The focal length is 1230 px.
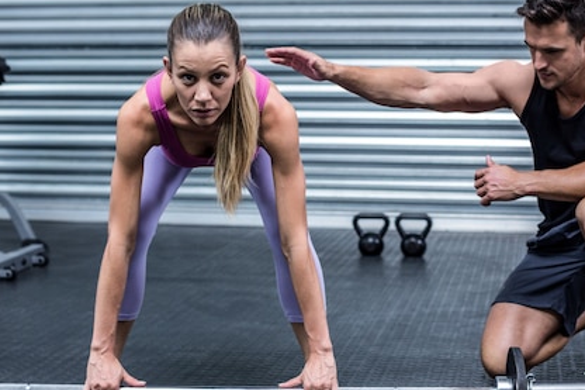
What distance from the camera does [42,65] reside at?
6487 mm

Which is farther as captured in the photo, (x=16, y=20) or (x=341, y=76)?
(x=16, y=20)

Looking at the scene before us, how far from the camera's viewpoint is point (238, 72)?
2.46 meters

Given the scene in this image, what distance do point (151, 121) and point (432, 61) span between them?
3700 mm

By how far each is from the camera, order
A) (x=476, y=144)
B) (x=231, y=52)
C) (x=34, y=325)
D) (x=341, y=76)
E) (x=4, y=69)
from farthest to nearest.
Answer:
(x=476, y=144) > (x=4, y=69) > (x=34, y=325) > (x=341, y=76) > (x=231, y=52)

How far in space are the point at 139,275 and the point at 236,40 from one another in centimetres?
62

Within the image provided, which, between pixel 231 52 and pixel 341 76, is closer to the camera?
pixel 231 52

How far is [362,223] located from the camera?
20.3 ft

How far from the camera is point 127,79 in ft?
21.0

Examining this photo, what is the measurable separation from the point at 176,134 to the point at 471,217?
3656 mm

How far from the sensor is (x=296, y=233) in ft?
8.40

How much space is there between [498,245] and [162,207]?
3.06 metres

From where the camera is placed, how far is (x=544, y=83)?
9.27 feet

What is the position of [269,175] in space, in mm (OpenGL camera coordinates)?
(-52, 44, -2758)

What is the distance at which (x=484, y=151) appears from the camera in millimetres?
6048

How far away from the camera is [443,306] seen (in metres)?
4.11

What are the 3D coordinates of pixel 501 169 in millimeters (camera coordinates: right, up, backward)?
(455, 55, -2669)

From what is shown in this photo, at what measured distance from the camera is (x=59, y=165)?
21.3 feet

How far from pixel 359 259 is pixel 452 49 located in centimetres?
146

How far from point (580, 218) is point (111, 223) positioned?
104cm

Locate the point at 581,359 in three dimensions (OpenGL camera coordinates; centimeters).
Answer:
(77, -44, -328)

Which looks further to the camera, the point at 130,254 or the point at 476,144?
the point at 476,144

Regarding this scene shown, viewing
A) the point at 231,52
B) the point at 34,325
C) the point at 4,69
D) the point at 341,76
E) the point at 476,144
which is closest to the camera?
the point at 231,52
